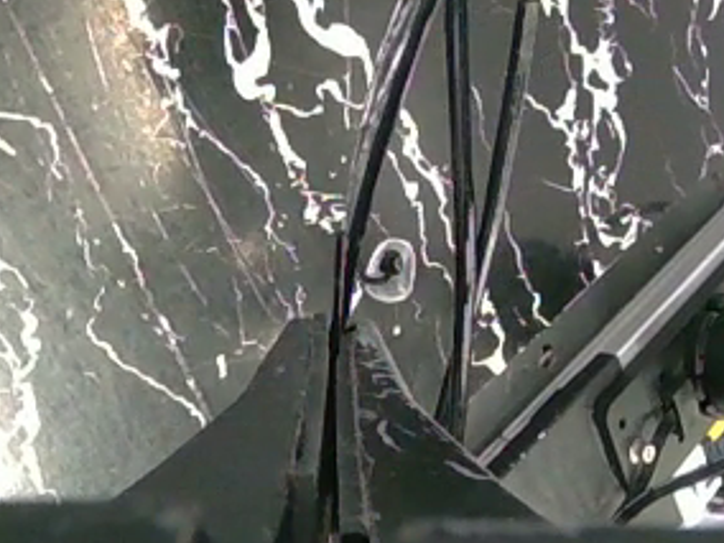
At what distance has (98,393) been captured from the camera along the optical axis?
0.34m

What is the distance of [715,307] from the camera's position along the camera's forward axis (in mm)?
559

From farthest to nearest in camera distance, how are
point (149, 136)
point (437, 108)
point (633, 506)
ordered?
point (633, 506) > point (437, 108) > point (149, 136)

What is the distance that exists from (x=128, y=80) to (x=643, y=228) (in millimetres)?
308

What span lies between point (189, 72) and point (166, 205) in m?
0.05

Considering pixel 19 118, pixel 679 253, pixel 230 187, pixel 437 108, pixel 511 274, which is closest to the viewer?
pixel 19 118

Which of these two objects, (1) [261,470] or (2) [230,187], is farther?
(2) [230,187]

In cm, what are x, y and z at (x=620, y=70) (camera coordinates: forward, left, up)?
(51.5, -13.5, 10.5)

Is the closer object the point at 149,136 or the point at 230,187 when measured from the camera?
the point at 149,136

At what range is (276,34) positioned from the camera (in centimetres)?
37.4

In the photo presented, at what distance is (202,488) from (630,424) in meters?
0.47

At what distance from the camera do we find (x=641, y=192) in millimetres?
532

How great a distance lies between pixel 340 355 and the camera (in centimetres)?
12.6

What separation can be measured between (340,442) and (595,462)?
1.460 feet

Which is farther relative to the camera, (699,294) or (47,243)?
(699,294)

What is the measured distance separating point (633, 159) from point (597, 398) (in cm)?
12.7

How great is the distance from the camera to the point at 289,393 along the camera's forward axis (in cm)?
11.0

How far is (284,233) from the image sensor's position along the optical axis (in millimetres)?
384

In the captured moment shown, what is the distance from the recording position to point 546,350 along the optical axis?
19.71 inches

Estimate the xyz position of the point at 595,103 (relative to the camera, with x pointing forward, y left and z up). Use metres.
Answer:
(0.502, -0.118, 0.086)

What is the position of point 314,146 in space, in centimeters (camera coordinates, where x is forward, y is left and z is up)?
(39.0, 1.9, 5.0)

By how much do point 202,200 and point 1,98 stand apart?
3.18 inches

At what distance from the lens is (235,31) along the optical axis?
14.27 inches
